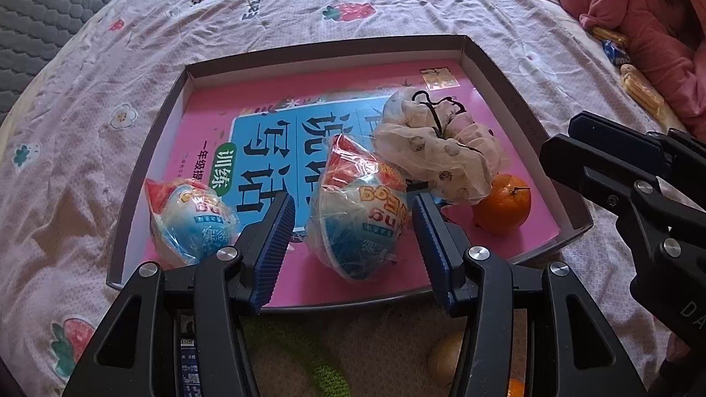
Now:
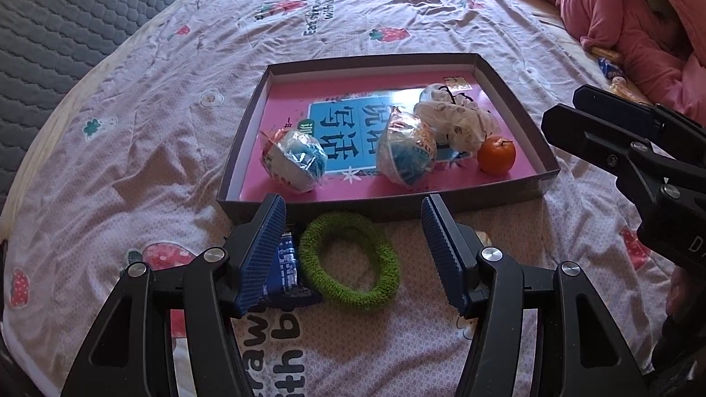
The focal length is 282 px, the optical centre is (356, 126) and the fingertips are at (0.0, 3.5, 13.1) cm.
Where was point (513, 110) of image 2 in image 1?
[519, 119]
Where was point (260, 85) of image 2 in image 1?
[172, 95]
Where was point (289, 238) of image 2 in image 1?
[192, 351]
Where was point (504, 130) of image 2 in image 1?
[510, 155]
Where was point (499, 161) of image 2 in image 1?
[508, 218]
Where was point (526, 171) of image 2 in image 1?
[545, 230]
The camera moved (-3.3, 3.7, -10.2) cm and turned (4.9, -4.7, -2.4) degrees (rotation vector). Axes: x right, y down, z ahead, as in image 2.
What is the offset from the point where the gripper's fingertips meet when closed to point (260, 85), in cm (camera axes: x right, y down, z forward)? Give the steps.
Match in image 1: (172, 95)
Lens distortion: too large to triangulate
Estimated depth ~ 34.5 cm
Right of the camera ~ -12.3 cm
Down from the camera ~ -5.3 cm
Offset = (right, down, depth) - fingertips = (-12.3, -5.3, 34.5) - (0.0, 3.5, 13.1) = (-12.3, -8.8, 21.4) cm
Between the fingers? no
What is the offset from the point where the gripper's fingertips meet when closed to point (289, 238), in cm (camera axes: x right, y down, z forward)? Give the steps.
Match in image 1: (192, 351)
Lens distortion: too large to triangulate
Estimated depth ~ 19.0 cm
Right of the camera ~ -4.9 cm
Down from the camera ~ 8.2 cm
Offset = (right, down, depth) - fingertips = (-4.9, 8.2, 19.0) - (0.0, 3.5, 13.1) = (-4.9, 4.7, 5.9) cm
Between the fingers? no
